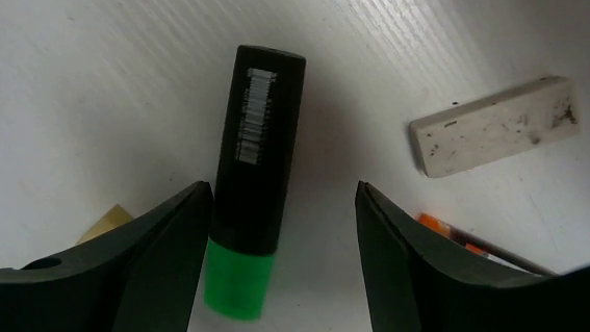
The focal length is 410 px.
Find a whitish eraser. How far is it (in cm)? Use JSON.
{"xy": [506, 124], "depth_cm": 13.7}
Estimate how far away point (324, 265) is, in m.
0.169
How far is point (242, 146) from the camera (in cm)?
13.8
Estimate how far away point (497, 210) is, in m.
0.159
